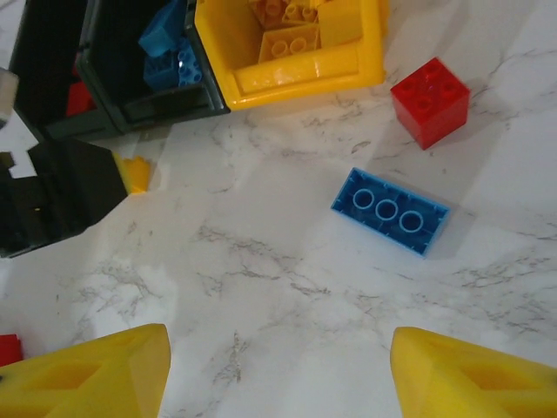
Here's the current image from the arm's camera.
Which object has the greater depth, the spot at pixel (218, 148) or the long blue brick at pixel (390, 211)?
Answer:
spot at pixel (218, 148)
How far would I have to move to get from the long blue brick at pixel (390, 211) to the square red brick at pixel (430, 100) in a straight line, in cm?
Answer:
6.7
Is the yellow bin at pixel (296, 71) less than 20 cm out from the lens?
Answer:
no
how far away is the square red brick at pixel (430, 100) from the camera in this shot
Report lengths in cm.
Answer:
19.2
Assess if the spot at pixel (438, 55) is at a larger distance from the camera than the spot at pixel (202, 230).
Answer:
no
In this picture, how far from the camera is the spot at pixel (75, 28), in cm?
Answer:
39.7
